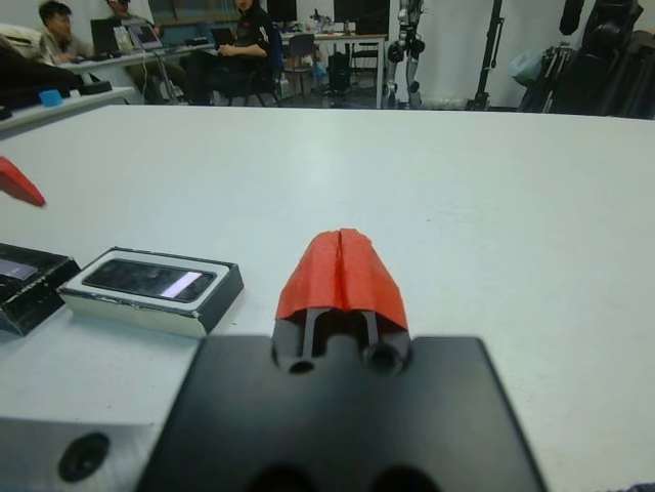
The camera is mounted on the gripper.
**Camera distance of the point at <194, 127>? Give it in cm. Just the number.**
57.8

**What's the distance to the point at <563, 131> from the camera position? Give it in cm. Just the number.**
49.4

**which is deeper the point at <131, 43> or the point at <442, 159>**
point at <131, 43>

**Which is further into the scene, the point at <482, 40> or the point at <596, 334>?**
point at <482, 40>

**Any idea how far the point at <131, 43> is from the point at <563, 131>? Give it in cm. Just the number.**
299.6

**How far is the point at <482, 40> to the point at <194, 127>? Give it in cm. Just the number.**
315.3

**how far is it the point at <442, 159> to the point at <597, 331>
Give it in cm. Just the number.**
29.8

